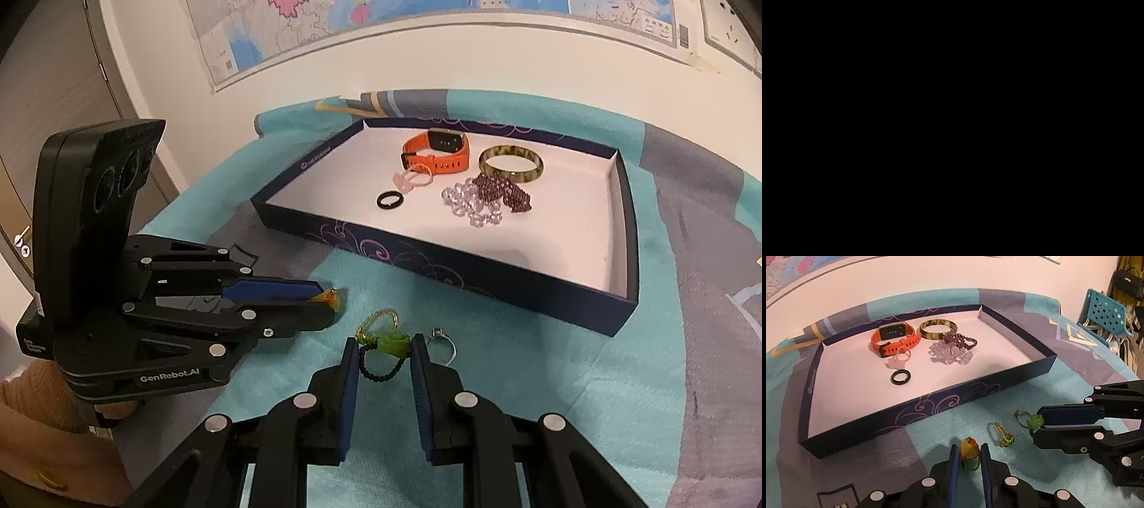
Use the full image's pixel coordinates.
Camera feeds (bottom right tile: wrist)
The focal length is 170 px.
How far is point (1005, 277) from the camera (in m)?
0.355
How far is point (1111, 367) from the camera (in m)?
0.278
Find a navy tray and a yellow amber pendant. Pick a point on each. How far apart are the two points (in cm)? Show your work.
Navy tray: pixel (912, 415), depth ≈ 13.7 cm
Yellow amber pendant: pixel (969, 452), depth ≈ 12.1 cm
Gap in the image plane ≈ 5.5 cm
Depth gap = 13.7 - 12.1 = 1.6 cm
Straight-line distance = √(gap in the image plane² + depth gap²) = √(5.5² + 1.6²) = 5.7 cm
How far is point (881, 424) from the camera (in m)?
0.124
